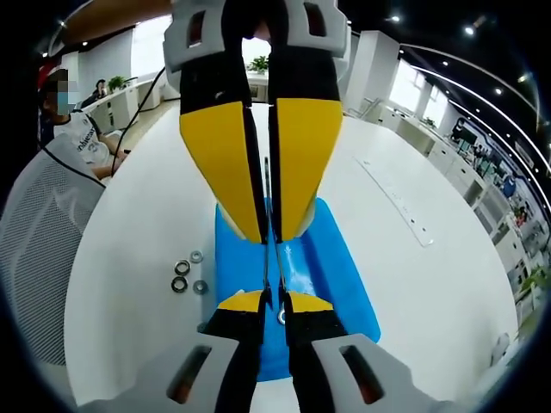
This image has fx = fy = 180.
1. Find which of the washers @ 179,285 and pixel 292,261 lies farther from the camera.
Pixel 292,261, it's more distant.
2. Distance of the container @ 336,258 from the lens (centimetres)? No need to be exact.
About 17 centimetres from the camera.
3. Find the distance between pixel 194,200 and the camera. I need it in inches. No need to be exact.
Maybe 10 inches.
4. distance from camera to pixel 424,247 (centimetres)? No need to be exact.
Roughly 25 centimetres from the viewpoint.
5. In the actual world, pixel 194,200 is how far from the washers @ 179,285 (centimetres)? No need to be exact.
I get 13 centimetres.
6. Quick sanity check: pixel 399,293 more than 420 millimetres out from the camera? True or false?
false
